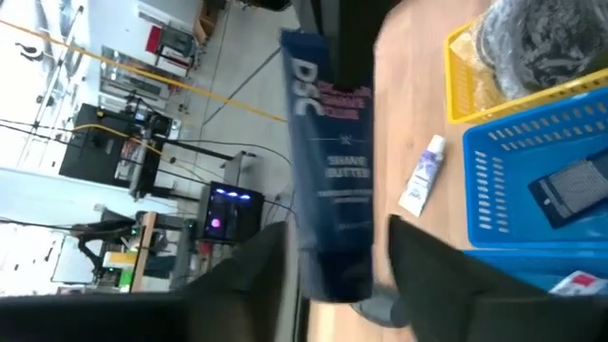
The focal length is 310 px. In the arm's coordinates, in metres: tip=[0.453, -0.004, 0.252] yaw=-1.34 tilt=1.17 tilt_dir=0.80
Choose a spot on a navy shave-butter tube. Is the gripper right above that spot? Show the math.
Navy shave-butter tube: at (330, 113)
Going straight down, the gripper lands at: (334, 227)
Error right in the picture ≈ 0.012 m
Error up in the picture ≈ 0.038 m
Picture right, in the arm's axes = (cos(yaw), sin(yaw)) = (cos(-1.34), sin(-1.34)) = (0.229, -0.973)
Picture up, in the arm's axes = (-sin(yaw), cos(yaw)) = (0.973, 0.229)
Move = error right × picture right + error up × picture up = 0.012 × (0.229, -0.973) + 0.038 × (0.973, 0.229) = (0.040, -0.003) m
New position = tip + move = (0.453, -0.004) + (0.040, -0.003) = (0.493, -0.007) m
Distance to move = √(0.040² + (-0.003)²) = 0.040 m
Lined up (within 0.02 m)? 0.040 ≥ 0.02, so no
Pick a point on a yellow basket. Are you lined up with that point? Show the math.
Yellow basket: at (461, 74)
Going straight down, the gripper lands at: (334, 227)
Error right in the picture ≈ -0.006 m (measured parallel to the ground, though from here the point appears right of the landing spot)
Error up in the picture ≈ 0.225 m
Picture right, in the arm's axes = (cos(yaw), sin(yaw)) = (cos(-1.34), sin(-1.34)) = (0.229, -0.973)
Picture up, in the arm's axes = (-sin(yaw), cos(yaw)) = (0.973, 0.229)
Move = error right × picture right + error up × picture up = -0.006 × (0.229, -0.973) + 0.225 × (0.973, 0.229) = (0.218, 0.057) m
New position = tip + move = (0.453, -0.004) + (0.218, 0.057) = (0.671, 0.053) m
Distance to move = √(0.218² + 0.057²) = 0.225 m
Lined up (within 0.02 m)? 0.225 ≥ 0.02, so no
